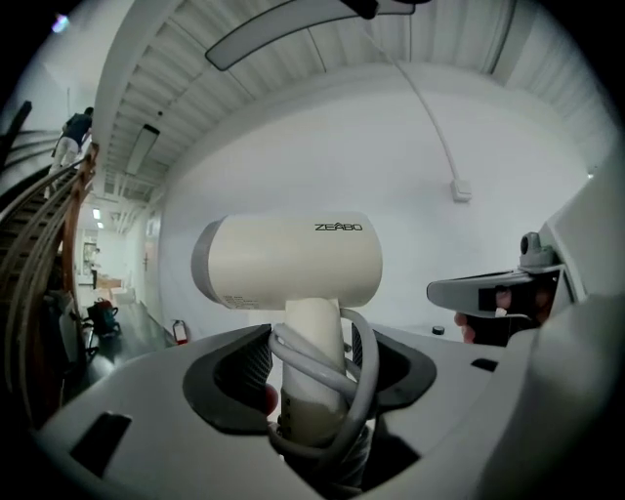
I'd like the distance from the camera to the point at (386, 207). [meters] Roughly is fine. approximately 0.58 meters
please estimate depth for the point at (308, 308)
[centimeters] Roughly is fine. approximately 9 centimeters
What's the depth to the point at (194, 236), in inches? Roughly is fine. approximately 44 inches
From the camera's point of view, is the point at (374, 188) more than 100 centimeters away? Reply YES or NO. NO
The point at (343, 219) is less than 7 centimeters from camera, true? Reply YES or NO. NO
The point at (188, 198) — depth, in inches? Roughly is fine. approximately 48 inches
